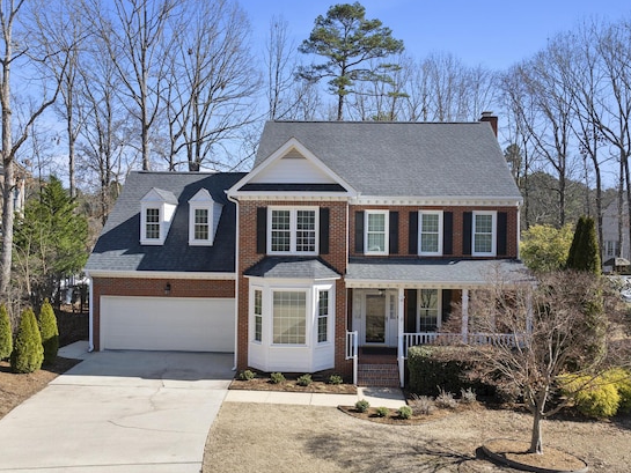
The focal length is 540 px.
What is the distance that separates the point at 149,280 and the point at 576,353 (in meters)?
14.0

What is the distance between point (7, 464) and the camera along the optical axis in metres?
9.93

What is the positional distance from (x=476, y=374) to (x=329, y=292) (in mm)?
5507

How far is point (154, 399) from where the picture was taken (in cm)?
1432

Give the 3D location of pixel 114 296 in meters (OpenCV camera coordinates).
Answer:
(-7.21, 2.16, 19.68)

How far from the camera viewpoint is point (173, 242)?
20.3 meters

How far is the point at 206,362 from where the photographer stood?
18.3 meters

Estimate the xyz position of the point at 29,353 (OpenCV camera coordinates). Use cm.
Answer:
(-801, 328, 1546)

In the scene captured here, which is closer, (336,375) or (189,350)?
(336,375)

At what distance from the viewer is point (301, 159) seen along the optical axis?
17.1 metres

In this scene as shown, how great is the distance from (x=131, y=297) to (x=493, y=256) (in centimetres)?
1302

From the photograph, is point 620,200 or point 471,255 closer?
point 471,255

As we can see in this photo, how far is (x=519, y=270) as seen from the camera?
57.1ft

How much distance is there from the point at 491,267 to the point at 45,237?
1782 centimetres

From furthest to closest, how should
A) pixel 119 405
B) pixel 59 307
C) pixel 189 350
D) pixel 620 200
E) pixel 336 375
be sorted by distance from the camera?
pixel 620 200 → pixel 59 307 → pixel 189 350 → pixel 336 375 → pixel 119 405

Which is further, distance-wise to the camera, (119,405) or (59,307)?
(59,307)

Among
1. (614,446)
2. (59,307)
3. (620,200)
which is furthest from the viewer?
(620,200)

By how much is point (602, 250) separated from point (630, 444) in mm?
31389

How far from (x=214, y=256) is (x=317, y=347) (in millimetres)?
5596

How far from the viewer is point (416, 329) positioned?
1920 centimetres

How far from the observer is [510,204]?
18.9 metres

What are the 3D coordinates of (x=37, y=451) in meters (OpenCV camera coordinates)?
(-5.32, 4.13, 10.54)

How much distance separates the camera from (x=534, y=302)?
47.8ft
